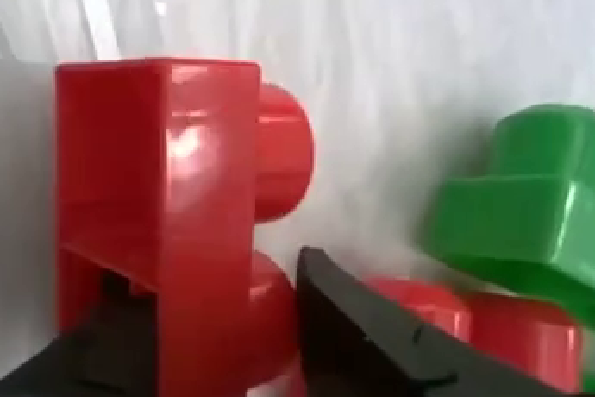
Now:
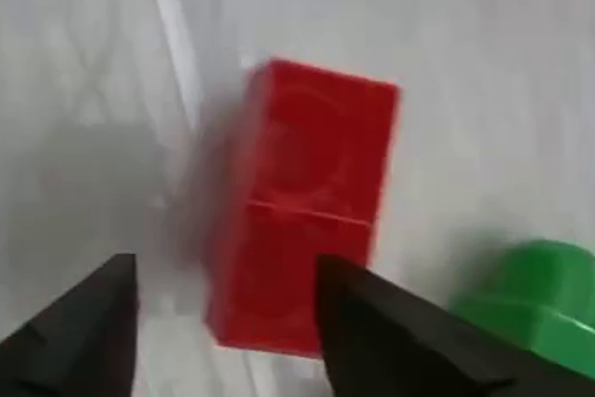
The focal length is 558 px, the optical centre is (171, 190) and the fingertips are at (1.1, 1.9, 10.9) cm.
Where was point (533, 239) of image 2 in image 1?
[532, 104]
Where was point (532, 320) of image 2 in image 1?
[556, 192]
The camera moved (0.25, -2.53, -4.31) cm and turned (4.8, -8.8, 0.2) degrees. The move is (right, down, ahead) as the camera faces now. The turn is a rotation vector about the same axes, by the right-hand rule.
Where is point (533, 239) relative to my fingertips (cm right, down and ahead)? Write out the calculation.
In image 1: (532, 104)
Lens distortion: small
With the camera's turn undone = (532, 104) rotated by (-4.8, 8.8, -0.2) degrees = (663, 142)
Disparity in x = 663 − 533 = 130 px
Pixels from centre = 663 − 171 = 492 px
Depth = (focal length × move right − pixels from centre × move ahead) ÷ disparity = (558 × 0.25 − 492 × (-4.31)) ÷ 130 = (139.5 − (-2120.52)) ÷ 130 = 2260.02 ÷ 130 = 17.4 cm
Right of the camera = (x − centre x) × depth ÷ focal length = (533 − 171) × 17.4 ÷ 558 = 11.3 cm
Down from the camera = (y − centre y) × depth ÷ focal length = (239 − 190) × 17.4 ÷ 558 = 1.5 cm
From the fingertips = (right, down, depth) − fingertips = (11.3, 1.5, 17.4) − (1.1, 1.9, 10.9) = (10.2, -0.4, 6.5) cm
Between the fingers? no
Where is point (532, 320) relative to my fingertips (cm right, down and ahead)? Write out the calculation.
In image 1: (556, 192)
Lens distortion: small
With the camera's turn undone = (556, 192) rotated by (-4.8, 8.8, -0.2) degrees = (701, 241)
Disparity in x = 701 − 532 = 169 px
Pixels from centre = 701 − 171 = 530 px
Depth = (focal length × move right − pixels from centre × move ahead) ÷ disparity = (558 × 0.25 − 530 × (-4.31)) ÷ 169 = (139.5 − (-2284.3)) ÷ 169 = 2423.8 ÷ 169 = 14.3 cm
Right of the camera = (x − centre x) × depth ÷ focal length = (532 − 171) × 14.3 ÷ 558 = 9.3 cm
Down from the camera = (y − centre y) × depth ÷ focal length = (320 − 190) × 14.3 ÷ 558 = 3.3 cm
From the fingertips = (right, down, depth) − fingertips = (9.3, 3.3, 14.3) − (1.1, 1.9, 10.9) = (8.2, 1.4, 3.4) cm
Between the fingers? no
